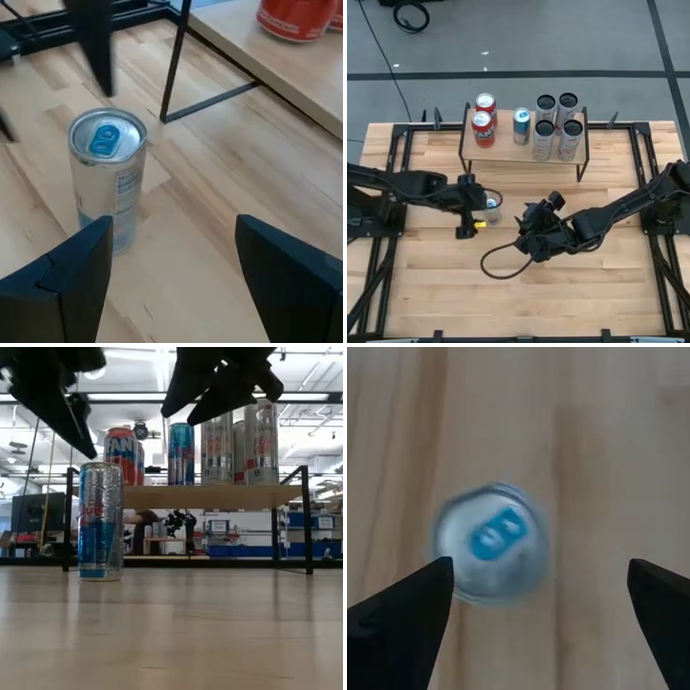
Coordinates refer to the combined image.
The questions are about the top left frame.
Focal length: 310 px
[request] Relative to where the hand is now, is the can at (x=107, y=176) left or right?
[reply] Should be left.
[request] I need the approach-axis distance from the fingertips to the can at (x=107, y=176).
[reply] 3.4 inches forward.
